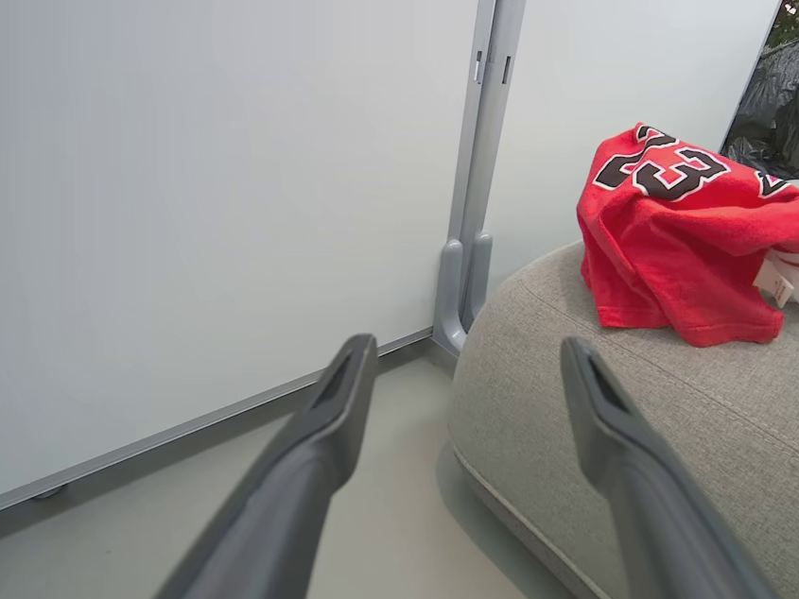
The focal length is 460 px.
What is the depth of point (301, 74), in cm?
46.1
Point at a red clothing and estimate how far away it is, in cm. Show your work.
Pixel: (686, 215)
Edge pixels: (674, 327), (740, 164)
Apparent size = √((740 − 674)² + (327 − 164)²) = 176 px
True size ≈ 13.5 cm
Distance from the camera = focal length × true size ÷ apparent size = 460 × 13.5 ÷ 176 = 35.3 cm
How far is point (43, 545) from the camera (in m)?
0.477
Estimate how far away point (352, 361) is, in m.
0.094
